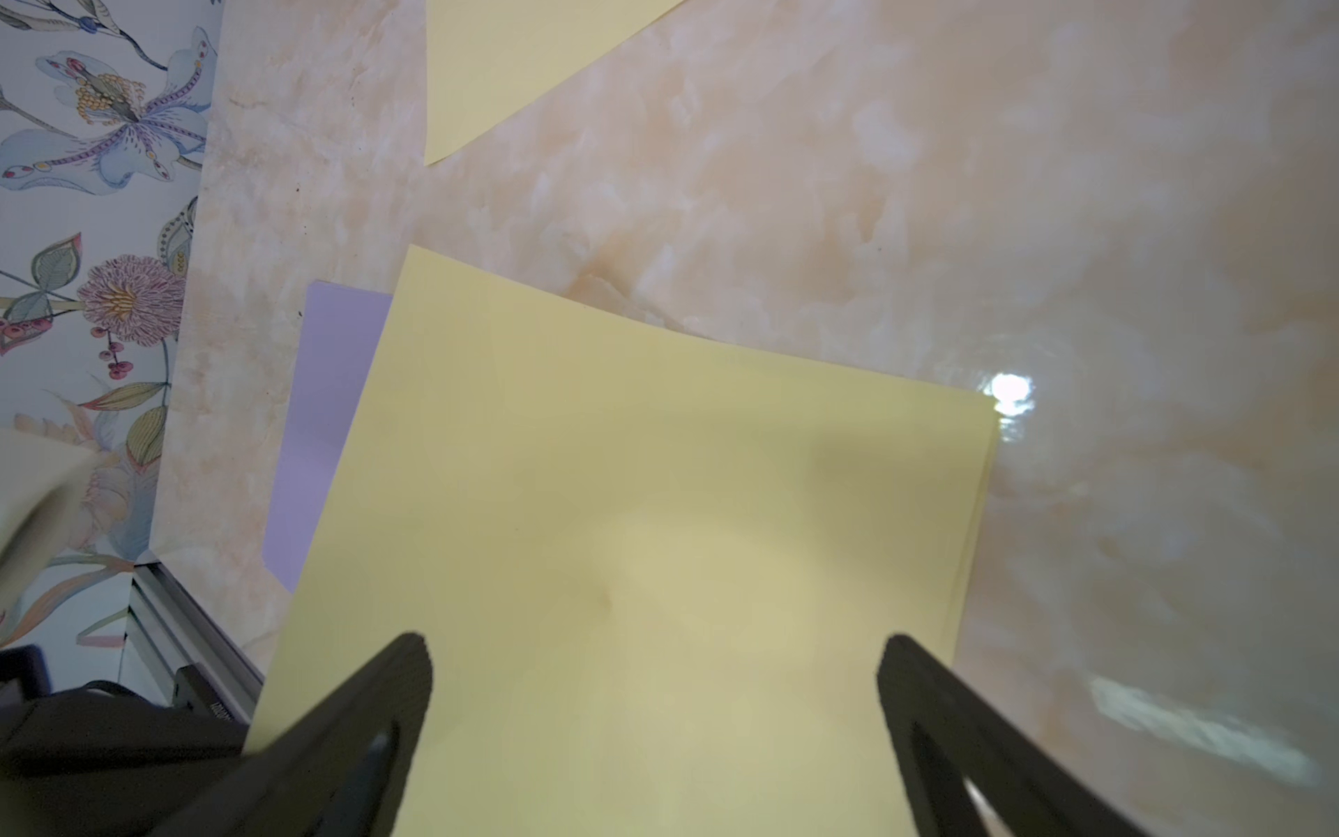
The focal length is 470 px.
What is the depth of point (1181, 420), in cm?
10.9
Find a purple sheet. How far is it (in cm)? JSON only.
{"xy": [346, 312], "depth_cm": 32.0}
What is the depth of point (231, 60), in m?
0.494
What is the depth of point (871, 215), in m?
0.149
